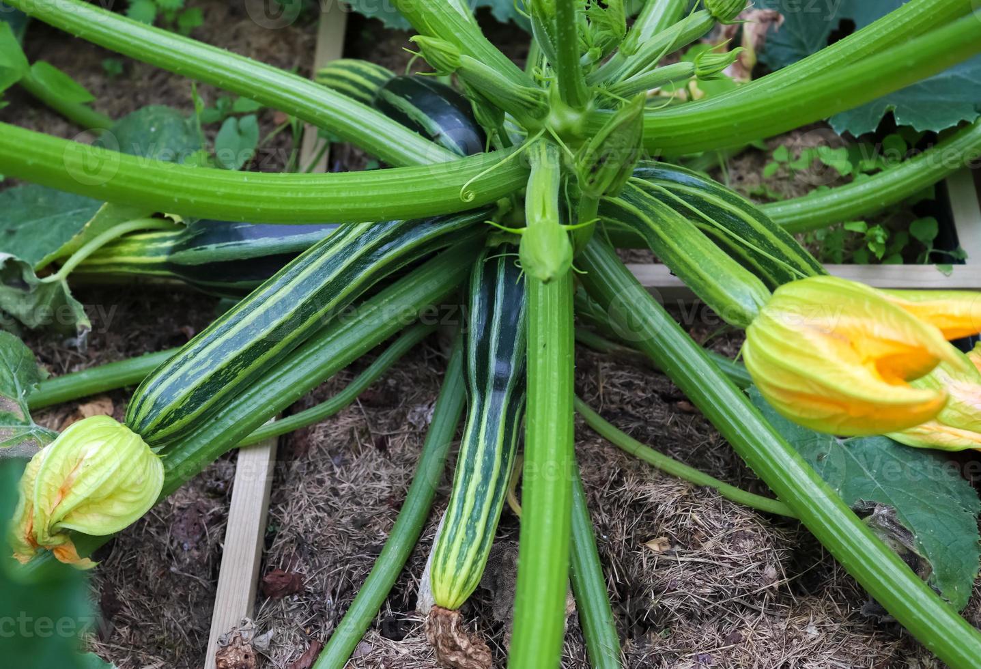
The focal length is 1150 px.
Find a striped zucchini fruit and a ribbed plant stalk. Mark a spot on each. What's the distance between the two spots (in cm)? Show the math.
Striped zucchini fruit: pixel (482, 426), depth ≈ 61.2 cm
Ribbed plant stalk: pixel (545, 475), depth ≈ 51.8 cm
Offset in the image plane ≈ 3.2 cm
Depth offset = 61.2 - 51.8 = 9.4 cm
Straight-line distance = √(offset in the image plane² + depth offset²) = √(3.2² + 9.4²) = 9.9 cm
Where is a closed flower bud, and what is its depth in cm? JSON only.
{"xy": [848, 357], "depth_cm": 48.1}
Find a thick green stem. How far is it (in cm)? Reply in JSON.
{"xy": [678, 466], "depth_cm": 68.7}
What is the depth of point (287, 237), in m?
0.700
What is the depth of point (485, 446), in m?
0.606
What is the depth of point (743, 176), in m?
0.838
